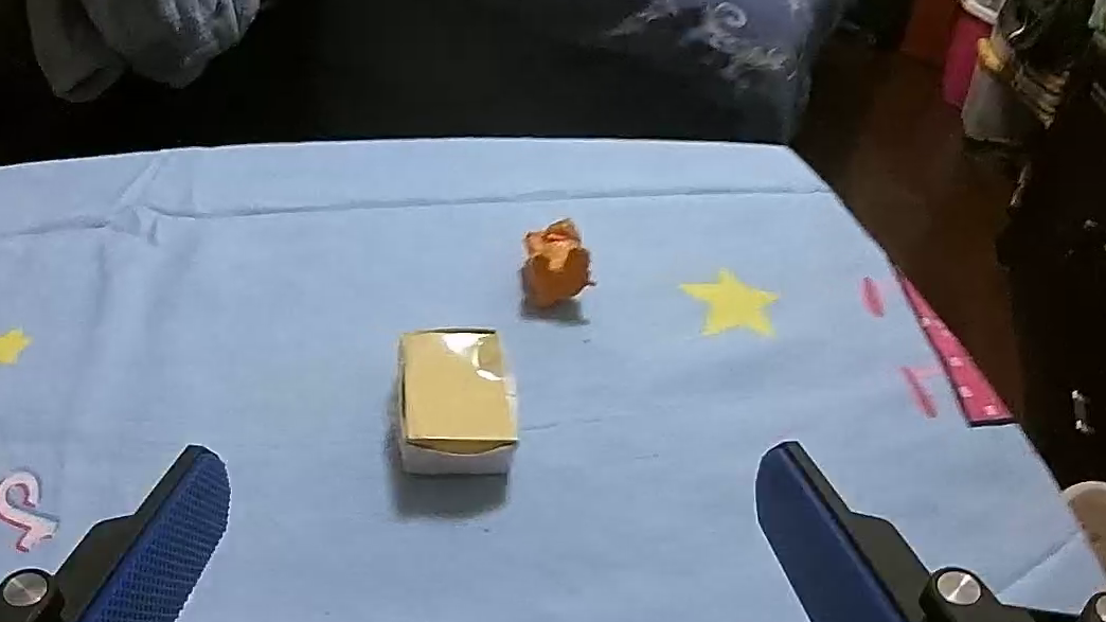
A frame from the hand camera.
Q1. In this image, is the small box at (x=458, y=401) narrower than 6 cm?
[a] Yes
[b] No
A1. [a] Yes

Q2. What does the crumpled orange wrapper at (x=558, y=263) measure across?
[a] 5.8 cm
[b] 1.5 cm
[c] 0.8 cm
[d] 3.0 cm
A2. [d] 3.0 cm

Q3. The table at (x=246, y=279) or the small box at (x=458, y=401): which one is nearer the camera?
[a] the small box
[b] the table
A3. [a] the small box

